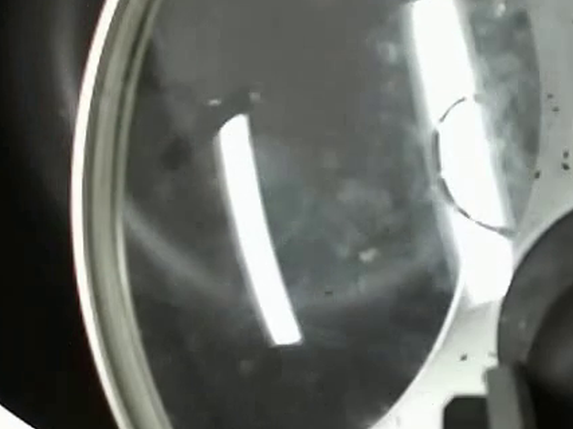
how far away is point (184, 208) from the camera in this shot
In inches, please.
10 inches
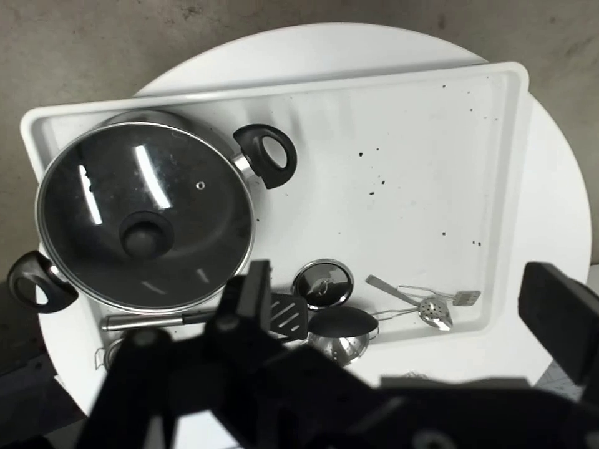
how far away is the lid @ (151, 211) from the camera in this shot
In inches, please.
22 inches
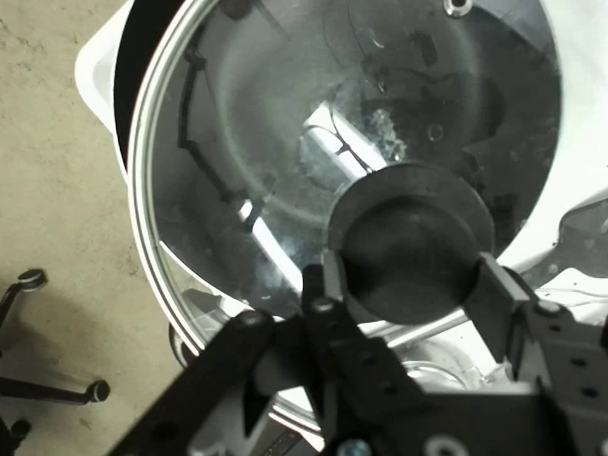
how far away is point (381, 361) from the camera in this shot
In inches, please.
4 inches
